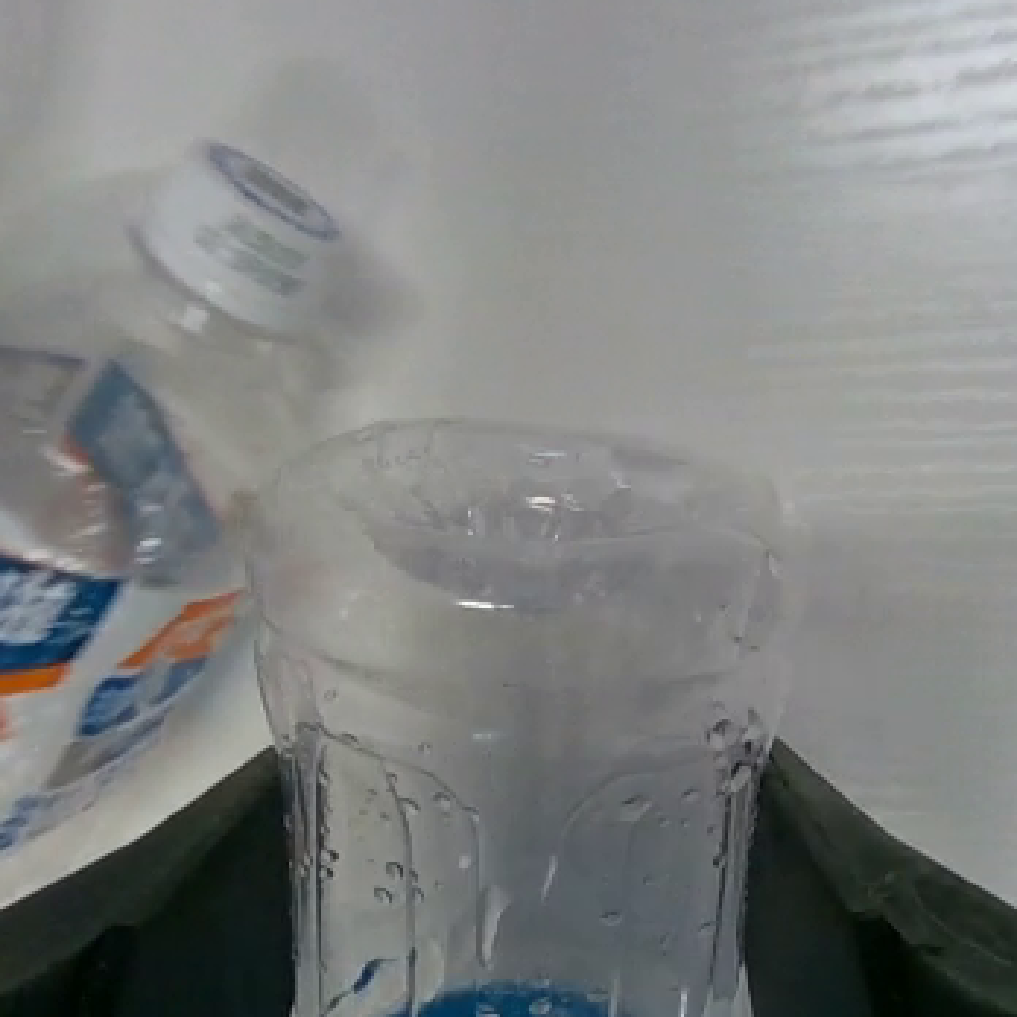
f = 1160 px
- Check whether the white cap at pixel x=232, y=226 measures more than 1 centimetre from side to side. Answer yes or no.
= yes
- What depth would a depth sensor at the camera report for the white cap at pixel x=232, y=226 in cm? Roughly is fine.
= 18
